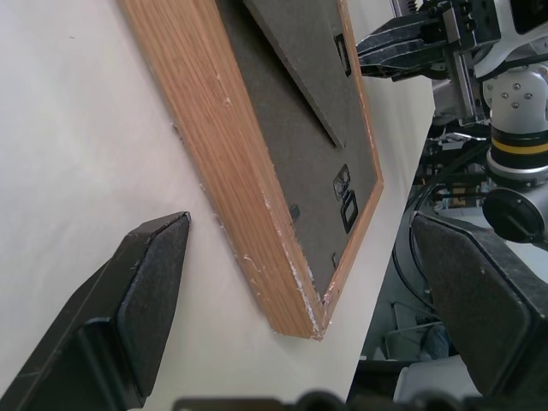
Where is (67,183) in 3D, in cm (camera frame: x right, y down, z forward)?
(-4.9, -0.5, 7.9)

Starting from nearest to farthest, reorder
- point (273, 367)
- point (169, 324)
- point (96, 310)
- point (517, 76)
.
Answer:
point (96, 310), point (169, 324), point (273, 367), point (517, 76)

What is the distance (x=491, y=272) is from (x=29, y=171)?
10.0cm

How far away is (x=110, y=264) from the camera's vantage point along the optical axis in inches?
2.76

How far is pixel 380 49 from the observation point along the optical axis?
196 mm

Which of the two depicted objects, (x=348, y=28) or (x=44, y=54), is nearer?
(x=44, y=54)

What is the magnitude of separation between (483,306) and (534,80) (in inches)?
11.09

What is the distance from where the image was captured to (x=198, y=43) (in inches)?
3.42

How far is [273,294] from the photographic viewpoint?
121 mm

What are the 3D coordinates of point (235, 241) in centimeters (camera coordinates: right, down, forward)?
(-1.3, 1.2, 11.7)

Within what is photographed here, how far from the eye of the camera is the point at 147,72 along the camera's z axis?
98 millimetres

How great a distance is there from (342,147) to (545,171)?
10.58 inches

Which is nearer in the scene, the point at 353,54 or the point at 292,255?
the point at 292,255

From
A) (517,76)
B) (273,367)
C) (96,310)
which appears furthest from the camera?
(517,76)

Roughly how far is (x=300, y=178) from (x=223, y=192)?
0.100ft

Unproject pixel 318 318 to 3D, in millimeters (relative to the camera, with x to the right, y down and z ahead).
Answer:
(16, 41, 122)

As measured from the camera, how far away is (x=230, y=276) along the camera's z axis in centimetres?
12.3

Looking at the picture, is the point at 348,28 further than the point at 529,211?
No

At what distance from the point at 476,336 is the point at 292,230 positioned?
0.06 meters

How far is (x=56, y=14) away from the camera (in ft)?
0.26

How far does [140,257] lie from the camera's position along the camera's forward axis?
0.230 ft

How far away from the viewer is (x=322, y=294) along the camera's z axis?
12.9 centimetres
